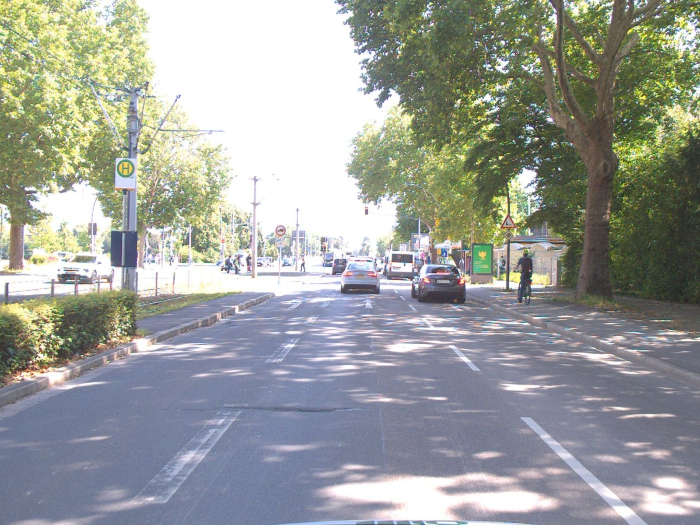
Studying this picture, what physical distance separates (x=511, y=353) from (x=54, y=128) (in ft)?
115

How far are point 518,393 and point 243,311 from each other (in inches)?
602

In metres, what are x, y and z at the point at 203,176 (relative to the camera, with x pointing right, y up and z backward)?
(-16.51, 9.21, -80.09)

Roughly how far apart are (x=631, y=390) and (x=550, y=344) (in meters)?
4.90

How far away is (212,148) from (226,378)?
70.5m

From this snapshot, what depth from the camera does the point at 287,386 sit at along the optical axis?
28.6 feet

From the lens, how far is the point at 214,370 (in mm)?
9879

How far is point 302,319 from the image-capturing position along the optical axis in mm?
18709

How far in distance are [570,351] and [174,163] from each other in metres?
65.0

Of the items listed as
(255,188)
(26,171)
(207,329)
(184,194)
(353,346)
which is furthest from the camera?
(184,194)

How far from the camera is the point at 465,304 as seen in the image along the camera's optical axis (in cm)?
2685

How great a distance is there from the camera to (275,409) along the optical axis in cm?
743

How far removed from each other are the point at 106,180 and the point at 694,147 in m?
37.1

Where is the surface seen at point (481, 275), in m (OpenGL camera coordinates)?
(8.43, -0.80, -44.86)

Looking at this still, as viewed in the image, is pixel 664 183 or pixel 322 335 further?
pixel 664 183

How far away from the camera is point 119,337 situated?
42.1 ft

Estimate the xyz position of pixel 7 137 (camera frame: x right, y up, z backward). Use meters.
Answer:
(-19.32, 6.71, -40.52)

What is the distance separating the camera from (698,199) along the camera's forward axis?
2216 centimetres

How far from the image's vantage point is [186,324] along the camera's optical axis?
16.3 metres

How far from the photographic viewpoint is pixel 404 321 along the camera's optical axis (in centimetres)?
1831

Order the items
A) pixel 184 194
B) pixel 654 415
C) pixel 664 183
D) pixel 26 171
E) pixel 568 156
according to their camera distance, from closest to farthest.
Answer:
pixel 654 415 < pixel 664 183 < pixel 568 156 < pixel 26 171 < pixel 184 194

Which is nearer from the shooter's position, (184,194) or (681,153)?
(681,153)

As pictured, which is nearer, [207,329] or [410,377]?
[410,377]
